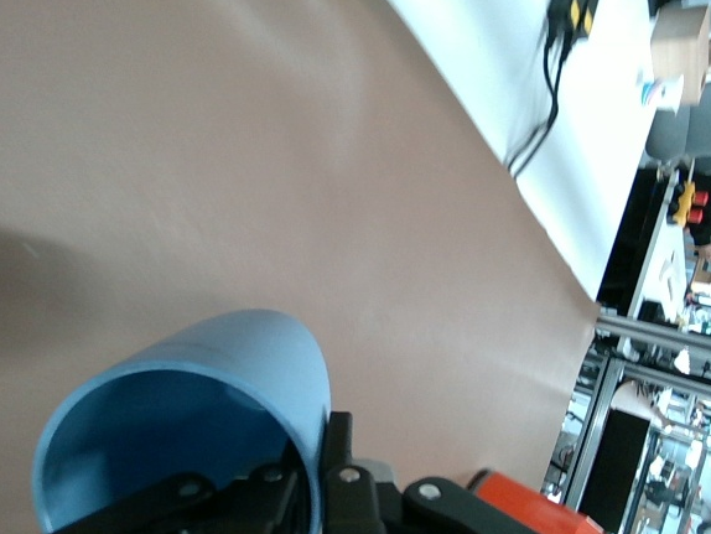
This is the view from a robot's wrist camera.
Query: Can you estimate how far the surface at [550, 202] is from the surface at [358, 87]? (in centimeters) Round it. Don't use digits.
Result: Fifty centimetres.
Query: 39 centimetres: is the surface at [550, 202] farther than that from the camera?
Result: Yep.
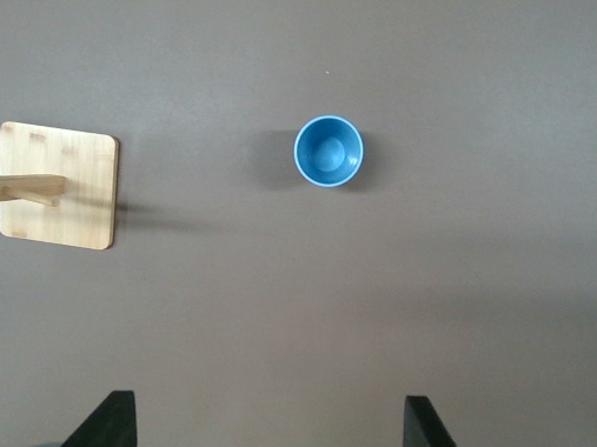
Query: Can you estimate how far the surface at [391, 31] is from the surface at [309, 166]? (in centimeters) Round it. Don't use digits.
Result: Twenty-one centimetres.
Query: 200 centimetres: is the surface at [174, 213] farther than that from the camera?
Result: Nope.
